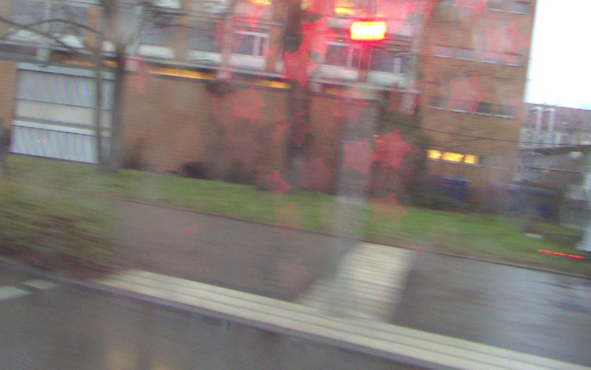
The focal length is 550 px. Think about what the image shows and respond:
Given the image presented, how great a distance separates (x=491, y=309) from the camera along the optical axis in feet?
25.1

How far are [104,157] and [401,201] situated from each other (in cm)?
1222

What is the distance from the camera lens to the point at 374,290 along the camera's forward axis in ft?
25.2

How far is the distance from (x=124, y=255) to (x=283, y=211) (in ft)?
22.5

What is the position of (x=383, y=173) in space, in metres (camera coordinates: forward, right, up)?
(25.15, 3.87, 0.50)

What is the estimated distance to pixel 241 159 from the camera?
80.9 feet

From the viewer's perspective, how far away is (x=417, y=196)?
2382 centimetres

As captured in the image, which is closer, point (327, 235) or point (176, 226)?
point (176, 226)

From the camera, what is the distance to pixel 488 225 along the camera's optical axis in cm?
1852

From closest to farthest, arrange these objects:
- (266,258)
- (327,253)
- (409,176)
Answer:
(266,258)
(327,253)
(409,176)

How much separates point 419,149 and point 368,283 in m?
16.2

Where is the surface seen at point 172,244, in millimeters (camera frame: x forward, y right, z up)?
(9002, -2032, -949)

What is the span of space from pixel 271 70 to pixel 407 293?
3438 centimetres

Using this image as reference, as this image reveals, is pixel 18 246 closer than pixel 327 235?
Yes

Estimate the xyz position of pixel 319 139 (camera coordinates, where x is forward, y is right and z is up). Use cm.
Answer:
(2773, 119, 220)

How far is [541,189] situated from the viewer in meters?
24.2

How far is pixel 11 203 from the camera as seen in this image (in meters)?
7.11

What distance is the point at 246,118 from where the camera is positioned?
27593 mm

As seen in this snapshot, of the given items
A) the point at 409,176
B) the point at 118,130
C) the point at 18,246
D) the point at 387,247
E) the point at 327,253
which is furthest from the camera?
the point at 409,176

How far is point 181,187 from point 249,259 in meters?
9.72

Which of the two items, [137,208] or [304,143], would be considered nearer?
[137,208]

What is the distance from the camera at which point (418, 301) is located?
24.6 ft

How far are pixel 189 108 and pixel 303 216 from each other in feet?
51.2
